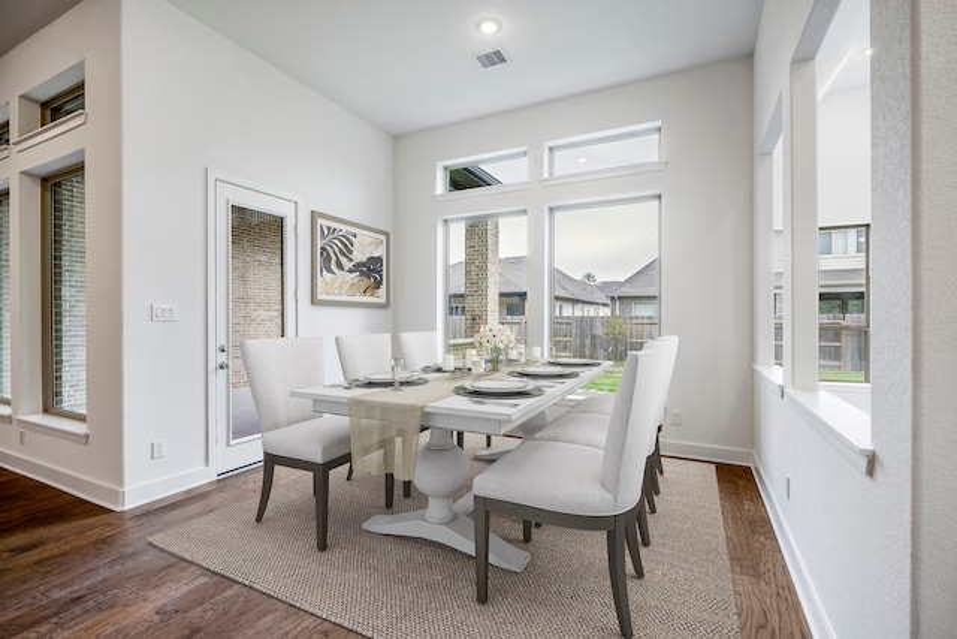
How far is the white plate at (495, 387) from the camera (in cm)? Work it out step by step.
Opposite edges: (464, 387), (535, 387)
Physical size ≈ 31.5 cm
Size in pixels = 535 - 464 = 71 px
Focal length ≈ 460 px
Depth = focal length · physical size / size in pixels = 460 · 31.5 / 71 = 204.1 cm
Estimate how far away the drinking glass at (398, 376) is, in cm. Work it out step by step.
Opposite edges: (397, 357), (398, 390)
Physical size ≈ 15.9 cm
Size in pixels = √((398 - 397)² + (390 - 357)²) = 33 px
Depth = focal length · physical size / size in pixels = 460 · 15.9 / 33 = 221.6 cm
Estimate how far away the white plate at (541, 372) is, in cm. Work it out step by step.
Opposite edges: (516, 371), (572, 372)
Physical size ≈ 30.9 cm
Size in pixels = √((572 - 516)² + (372 - 371)²) = 56 px
Depth = focal length · physical size / size in pixels = 460 · 30.9 / 56 = 253.8 cm
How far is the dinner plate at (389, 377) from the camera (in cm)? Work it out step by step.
Opposite edges: (360, 377), (419, 376)
Physical size ≈ 29.9 cm
Size in pixels = √((419 - 360)² + (377 - 376)²) = 59 px
Depth = focal length · physical size / size in pixels = 460 · 29.9 / 59 = 233.1 cm
